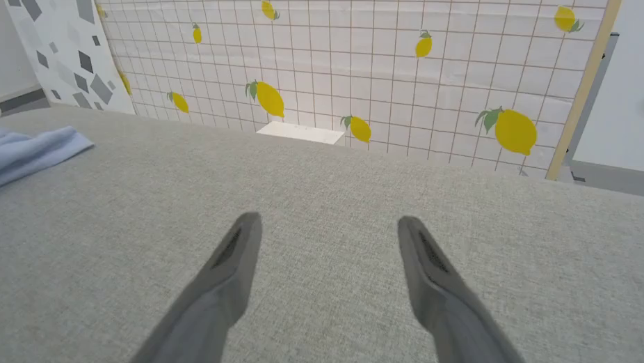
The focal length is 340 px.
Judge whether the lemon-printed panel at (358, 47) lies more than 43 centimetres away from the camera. Yes.
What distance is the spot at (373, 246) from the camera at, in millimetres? Around 188 millimetres.
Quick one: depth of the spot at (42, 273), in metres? It's 0.176 metres away.
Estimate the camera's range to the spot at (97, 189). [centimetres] 24.8 centimetres, roughly.
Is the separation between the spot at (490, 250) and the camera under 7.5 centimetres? No.
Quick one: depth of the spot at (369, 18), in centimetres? Approximately 69.4 centimetres.
